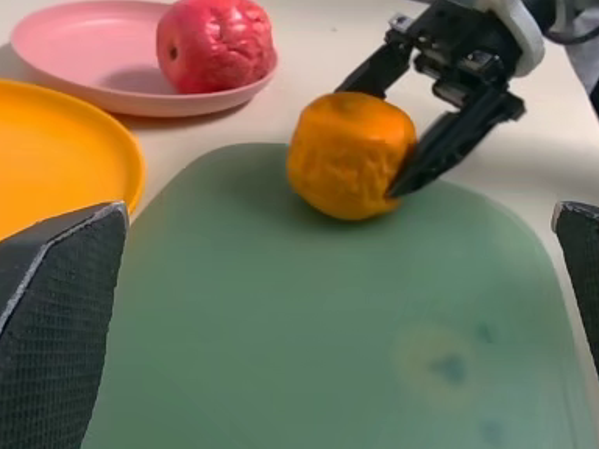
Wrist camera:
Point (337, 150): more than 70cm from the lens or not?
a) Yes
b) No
b) No
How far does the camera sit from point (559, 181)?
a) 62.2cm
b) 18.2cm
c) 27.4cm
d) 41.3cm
d) 41.3cm
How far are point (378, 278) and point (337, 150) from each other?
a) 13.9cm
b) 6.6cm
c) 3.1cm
b) 6.6cm
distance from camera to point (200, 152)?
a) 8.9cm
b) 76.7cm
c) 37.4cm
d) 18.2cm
c) 37.4cm
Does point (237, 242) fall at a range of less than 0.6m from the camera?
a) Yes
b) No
a) Yes
